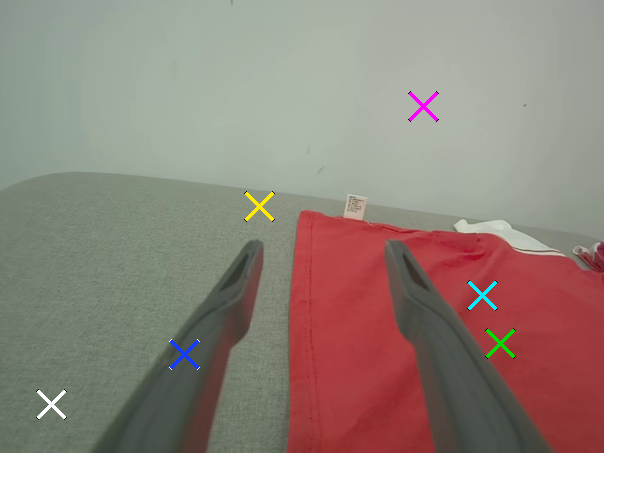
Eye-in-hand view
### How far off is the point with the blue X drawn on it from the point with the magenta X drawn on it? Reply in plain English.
Straight line: 578 millimetres.

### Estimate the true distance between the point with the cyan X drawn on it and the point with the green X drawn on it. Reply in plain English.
Straight line: 64 millimetres.

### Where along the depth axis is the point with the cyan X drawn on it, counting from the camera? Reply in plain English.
Around 298 millimetres.

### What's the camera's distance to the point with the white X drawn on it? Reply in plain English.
It's roughly 167 millimetres from the lens.

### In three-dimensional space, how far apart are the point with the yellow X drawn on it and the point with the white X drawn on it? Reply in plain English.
They're about 277 millimetres apart.

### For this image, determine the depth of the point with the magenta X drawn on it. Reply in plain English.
Around 531 millimetres.

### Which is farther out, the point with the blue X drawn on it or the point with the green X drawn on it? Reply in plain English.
the point with the green X drawn on it

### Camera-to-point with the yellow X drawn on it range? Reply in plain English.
About 398 millimetres.

